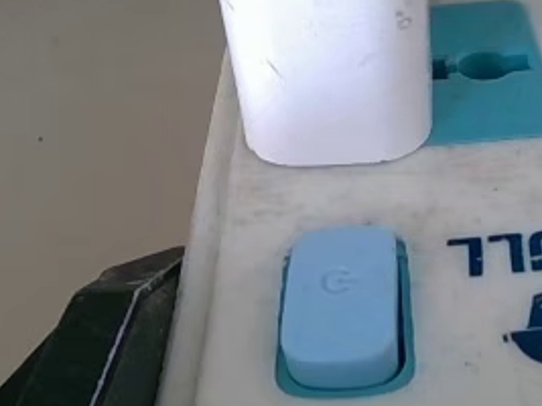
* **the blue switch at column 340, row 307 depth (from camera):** 0.074 metres
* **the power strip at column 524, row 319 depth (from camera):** 0.073 metres
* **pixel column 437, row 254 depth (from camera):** 0.081 metres
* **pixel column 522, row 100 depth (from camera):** 0.096 metres
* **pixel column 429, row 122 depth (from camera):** 0.093 metres
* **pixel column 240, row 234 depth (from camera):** 0.087 metres
